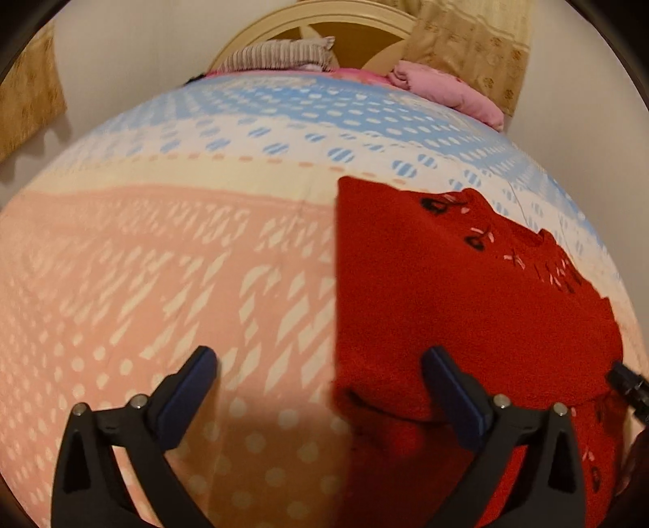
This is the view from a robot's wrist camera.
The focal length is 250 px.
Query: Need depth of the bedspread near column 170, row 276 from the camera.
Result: It's 14.1 cm away.
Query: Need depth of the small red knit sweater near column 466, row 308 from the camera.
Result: It's 12.9 cm away.
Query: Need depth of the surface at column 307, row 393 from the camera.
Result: It's 10.7 cm away.
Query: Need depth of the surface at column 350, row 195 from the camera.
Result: It's 17.2 cm away.
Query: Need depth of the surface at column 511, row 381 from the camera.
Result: It's 10.3 cm away.
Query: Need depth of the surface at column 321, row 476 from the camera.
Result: It's 8.2 cm away.
